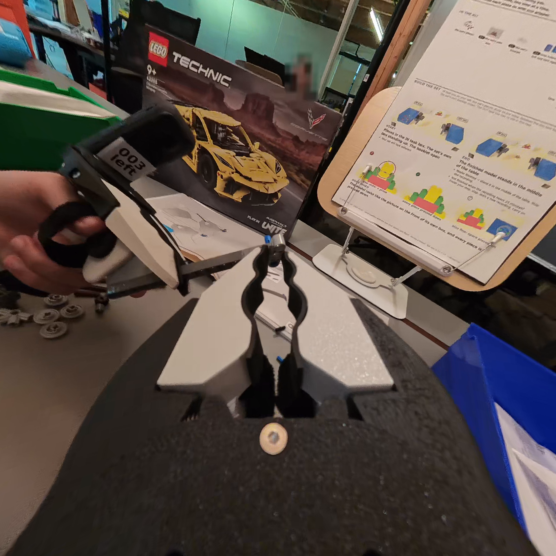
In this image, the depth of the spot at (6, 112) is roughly 34.0 centimeters.
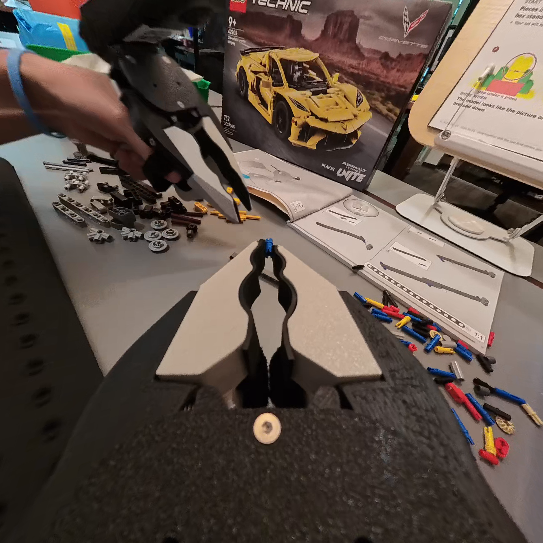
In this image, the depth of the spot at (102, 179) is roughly 34.0 centimeters.
